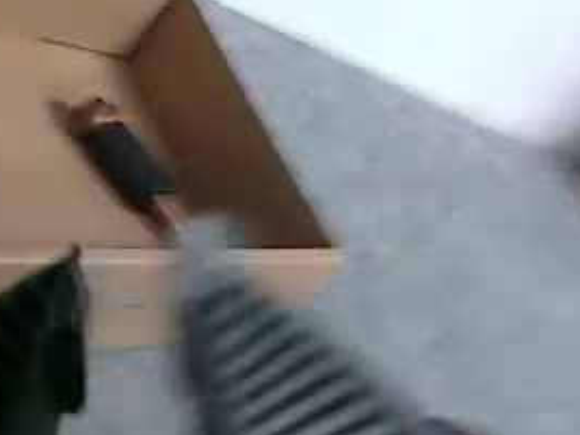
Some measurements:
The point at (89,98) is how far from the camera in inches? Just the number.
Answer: 14.7
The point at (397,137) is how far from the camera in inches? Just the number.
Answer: 22.7
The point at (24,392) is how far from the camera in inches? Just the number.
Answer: 4.1
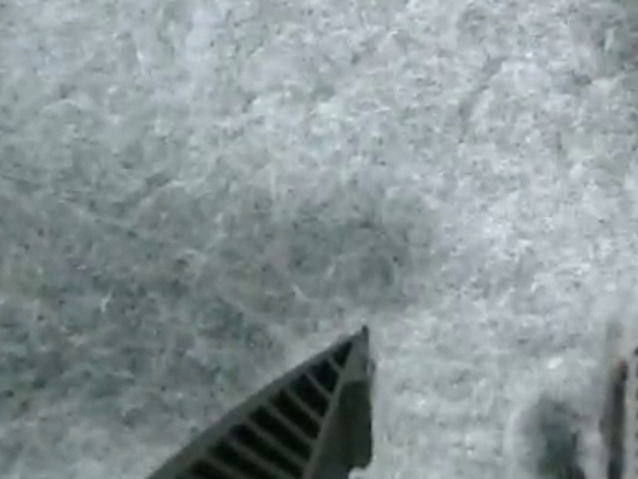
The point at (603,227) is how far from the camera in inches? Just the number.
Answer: 6.7
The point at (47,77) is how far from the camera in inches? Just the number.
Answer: 7.2
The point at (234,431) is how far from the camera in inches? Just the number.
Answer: 4.3
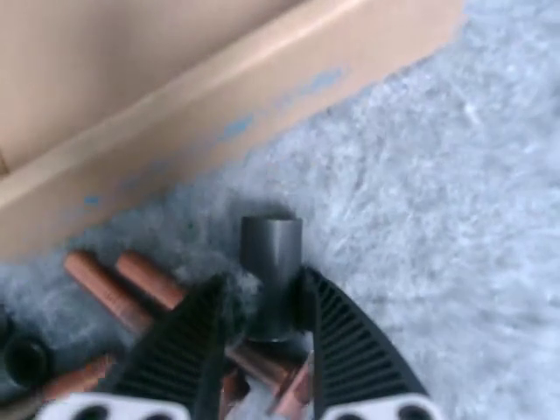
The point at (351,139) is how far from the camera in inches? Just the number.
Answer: 5.1
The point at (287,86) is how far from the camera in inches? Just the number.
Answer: 4.4
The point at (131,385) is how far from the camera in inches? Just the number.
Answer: 3.1
